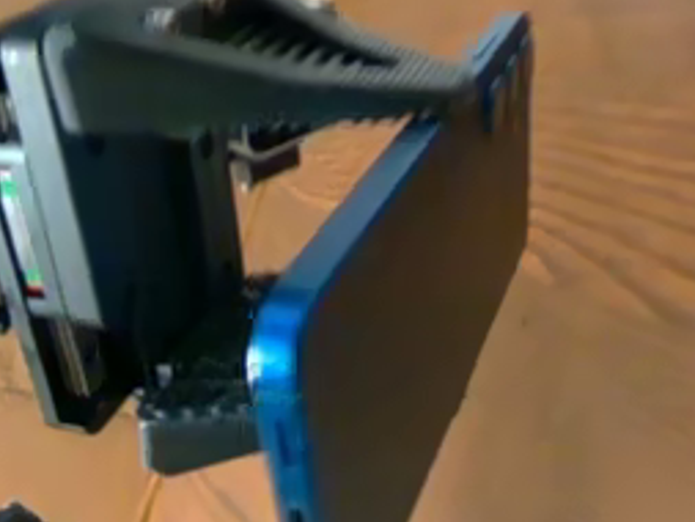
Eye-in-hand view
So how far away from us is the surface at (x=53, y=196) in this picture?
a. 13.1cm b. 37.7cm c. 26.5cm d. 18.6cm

d.

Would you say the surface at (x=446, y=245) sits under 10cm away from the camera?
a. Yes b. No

b.

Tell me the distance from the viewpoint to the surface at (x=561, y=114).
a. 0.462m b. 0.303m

a.

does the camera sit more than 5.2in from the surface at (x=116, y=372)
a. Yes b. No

a.

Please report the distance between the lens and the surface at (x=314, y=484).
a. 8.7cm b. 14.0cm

b.

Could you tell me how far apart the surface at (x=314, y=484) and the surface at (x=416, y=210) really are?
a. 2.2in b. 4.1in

a.

